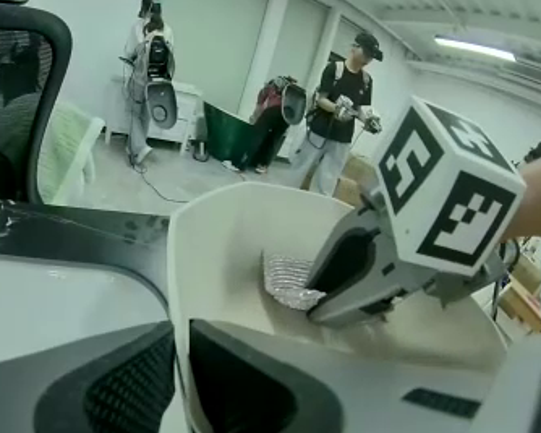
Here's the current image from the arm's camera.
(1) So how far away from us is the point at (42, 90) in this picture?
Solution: 0.9 ft
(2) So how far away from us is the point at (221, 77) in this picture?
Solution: 10.1 ft
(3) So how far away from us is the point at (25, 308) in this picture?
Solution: 0.4 ft
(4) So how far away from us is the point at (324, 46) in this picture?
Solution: 11.2 ft
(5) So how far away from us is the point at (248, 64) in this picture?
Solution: 10.3 ft
